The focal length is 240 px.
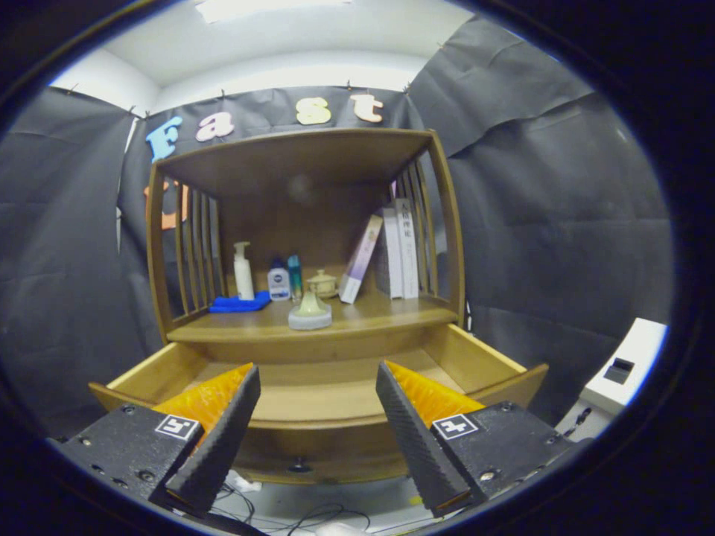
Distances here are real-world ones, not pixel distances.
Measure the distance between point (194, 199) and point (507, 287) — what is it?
43.36 inches

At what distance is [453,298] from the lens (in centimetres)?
40.7

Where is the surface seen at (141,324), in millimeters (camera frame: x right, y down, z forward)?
(-1062, 329, 798)

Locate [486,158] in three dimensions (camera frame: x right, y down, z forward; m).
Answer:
(0.558, -0.510, 0.778)

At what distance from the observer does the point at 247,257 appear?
66.0 cm

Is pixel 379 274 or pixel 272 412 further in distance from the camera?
pixel 379 274

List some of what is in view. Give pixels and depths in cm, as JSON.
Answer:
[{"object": "pulled-out wooden drawer", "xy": [313, 391], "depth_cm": 35.2}, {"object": "pale ceramic bell-shaped ornament", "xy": [310, 311], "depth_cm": 38.5}, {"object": "counter", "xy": [386, 312], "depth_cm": 46.1}]

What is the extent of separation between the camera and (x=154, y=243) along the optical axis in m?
0.319

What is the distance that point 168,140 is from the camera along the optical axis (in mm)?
862

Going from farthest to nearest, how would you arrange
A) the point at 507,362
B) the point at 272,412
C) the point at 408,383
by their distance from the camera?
the point at 272,412 → the point at 507,362 → the point at 408,383

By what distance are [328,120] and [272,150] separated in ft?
3.264

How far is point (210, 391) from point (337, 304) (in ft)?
1.576

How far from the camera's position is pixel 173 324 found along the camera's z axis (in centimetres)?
34.8

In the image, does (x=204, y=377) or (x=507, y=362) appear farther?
(x=204, y=377)

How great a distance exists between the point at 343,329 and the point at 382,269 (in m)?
0.294

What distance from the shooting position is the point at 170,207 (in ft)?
2.794

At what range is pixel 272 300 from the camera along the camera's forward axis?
651 millimetres

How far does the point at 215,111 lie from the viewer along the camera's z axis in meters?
0.958
